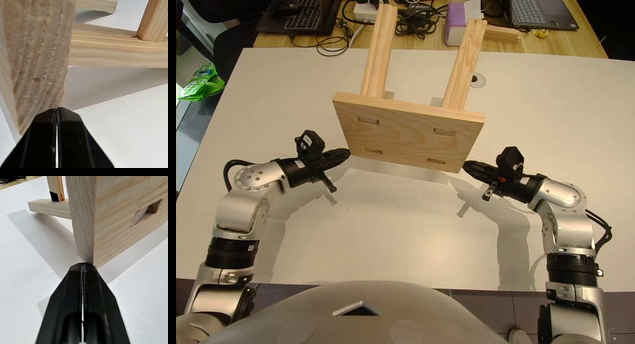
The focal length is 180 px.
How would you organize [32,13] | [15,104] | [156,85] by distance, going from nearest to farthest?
[32,13], [15,104], [156,85]

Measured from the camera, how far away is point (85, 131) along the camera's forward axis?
7.3 cm

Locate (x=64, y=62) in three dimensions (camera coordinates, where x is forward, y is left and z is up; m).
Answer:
(0.099, 0.011, 0.012)

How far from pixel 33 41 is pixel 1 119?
0.341 feet

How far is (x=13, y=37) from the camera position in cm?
7.9

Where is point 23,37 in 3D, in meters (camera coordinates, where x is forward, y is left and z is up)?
(0.081, 0.027, 0.021)

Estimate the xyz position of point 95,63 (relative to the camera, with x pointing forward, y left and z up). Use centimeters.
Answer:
(14.6, -0.8, 1.6)

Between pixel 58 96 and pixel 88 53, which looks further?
pixel 88 53

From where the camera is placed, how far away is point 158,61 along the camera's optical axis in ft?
0.595

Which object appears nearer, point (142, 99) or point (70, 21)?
point (70, 21)

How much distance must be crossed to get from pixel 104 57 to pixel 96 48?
0.037 ft

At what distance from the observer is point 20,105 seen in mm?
101

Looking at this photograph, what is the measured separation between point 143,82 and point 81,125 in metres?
0.151

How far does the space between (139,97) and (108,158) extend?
139mm

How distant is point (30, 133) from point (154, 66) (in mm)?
146

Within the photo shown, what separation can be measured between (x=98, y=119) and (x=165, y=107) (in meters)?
0.068

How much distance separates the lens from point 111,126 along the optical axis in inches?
6.48

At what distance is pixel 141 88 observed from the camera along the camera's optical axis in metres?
0.205

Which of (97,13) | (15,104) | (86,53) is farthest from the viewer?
(97,13)

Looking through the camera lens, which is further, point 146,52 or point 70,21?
point 146,52

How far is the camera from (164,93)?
20.2 centimetres

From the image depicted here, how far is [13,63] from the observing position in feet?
0.276

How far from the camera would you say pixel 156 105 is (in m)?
0.189
